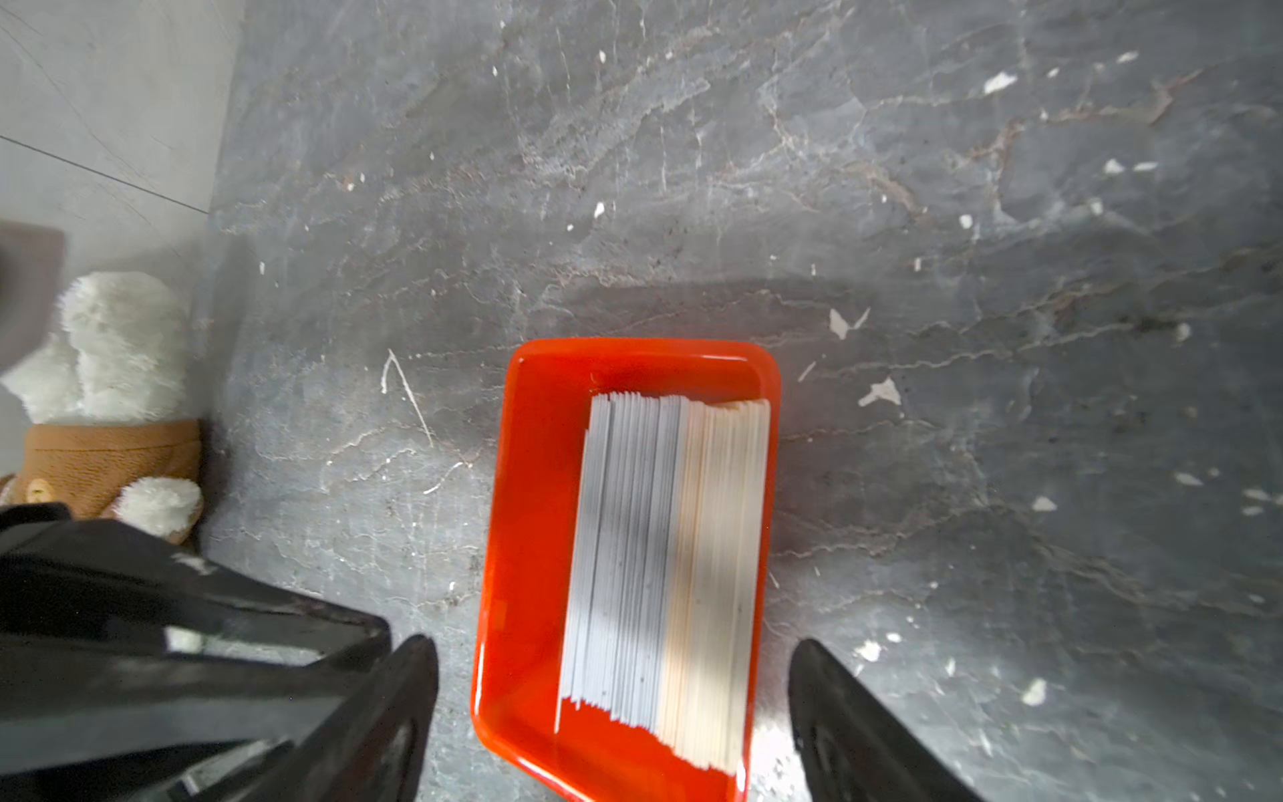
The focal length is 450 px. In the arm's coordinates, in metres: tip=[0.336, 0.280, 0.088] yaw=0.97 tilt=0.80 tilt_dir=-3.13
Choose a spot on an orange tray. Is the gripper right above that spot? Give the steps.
Orange tray: pixel (603, 761)
Going straight down, the gripper lands at: (667, 619)
Gap right in the picture ≈ -0.031 m
Gap up in the picture ≈ -0.048 m
Picture right, in the arm's axes = (cos(yaw), sin(yaw)) = (cos(0.97), sin(0.97)) = (0.565, 0.825)
Picture up, in the arm's axes = (-sin(yaw), cos(yaw)) = (-0.825, 0.565)
Move = gap right * picture right + gap up * picture up = -0.031 * (0.565, 0.825) + (-0.048) * (-0.825, 0.565) = (0.022, -0.053) m
Target = tip + move = (0.336, 0.280) + (0.022, -0.053) = (0.358, 0.227) m
Length of the move = sqrt(0.022^2 + (-0.053)^2) = 0.057 m
Lined up (within 0.02 m)? 0.057 >= 0.02, so no
